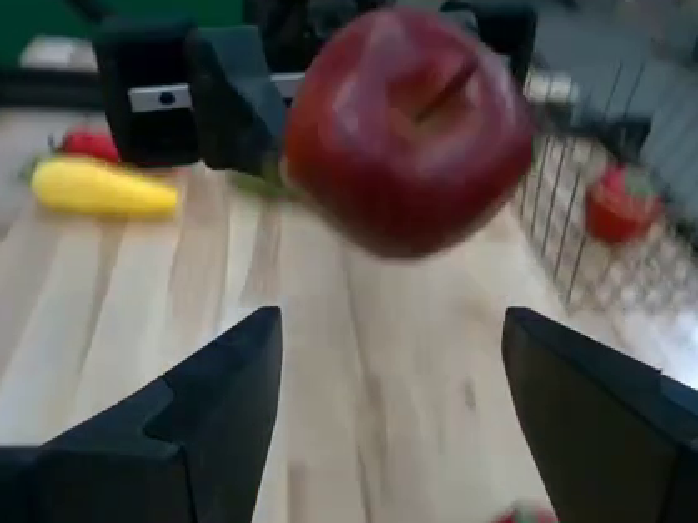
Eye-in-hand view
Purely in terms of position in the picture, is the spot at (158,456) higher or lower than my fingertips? lower
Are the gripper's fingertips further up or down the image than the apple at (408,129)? down
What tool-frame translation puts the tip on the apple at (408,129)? 0.1 centimetres to the right, 3.7 centimetres up and 3.0 centimetres forward
